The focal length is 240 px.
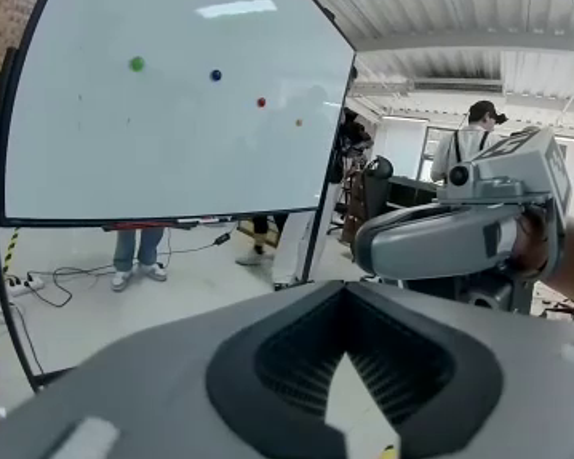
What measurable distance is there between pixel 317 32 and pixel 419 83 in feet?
11.832

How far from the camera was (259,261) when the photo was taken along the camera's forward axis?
235.4 centimetres

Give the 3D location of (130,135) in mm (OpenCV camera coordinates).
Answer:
(-372, -195, 503)

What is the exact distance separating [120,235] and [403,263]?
1.629 metres

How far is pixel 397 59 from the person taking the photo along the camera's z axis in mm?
2915

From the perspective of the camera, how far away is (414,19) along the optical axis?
181.9 cm

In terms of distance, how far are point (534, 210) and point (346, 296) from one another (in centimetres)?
14.5

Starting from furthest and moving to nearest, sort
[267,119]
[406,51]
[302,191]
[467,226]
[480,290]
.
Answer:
[406,51]
[302,191]
[267,119]
[480,290]
[467,226]

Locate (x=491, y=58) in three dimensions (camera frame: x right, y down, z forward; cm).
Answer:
(270.6, -217.9, 192.5)

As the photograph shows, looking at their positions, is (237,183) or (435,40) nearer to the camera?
(237,183)

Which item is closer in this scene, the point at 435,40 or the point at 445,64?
the point at 435,40

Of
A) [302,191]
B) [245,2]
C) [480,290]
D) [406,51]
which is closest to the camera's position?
[480,290]

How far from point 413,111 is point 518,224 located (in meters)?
5.574

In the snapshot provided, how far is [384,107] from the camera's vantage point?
14.907 feet

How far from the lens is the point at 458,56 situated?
7.293 ft

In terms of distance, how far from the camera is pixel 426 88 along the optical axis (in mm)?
3119

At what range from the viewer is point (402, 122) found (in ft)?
14.926

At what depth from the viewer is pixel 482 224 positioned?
0.109 meters

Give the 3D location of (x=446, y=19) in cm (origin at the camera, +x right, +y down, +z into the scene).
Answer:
(170.8, -225.7, 160.3)

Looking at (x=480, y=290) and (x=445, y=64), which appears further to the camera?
(x=445, y=64)

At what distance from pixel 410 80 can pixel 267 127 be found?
399.5 centimetres

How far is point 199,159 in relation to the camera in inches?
26.21

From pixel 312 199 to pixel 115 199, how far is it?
2.805 feet
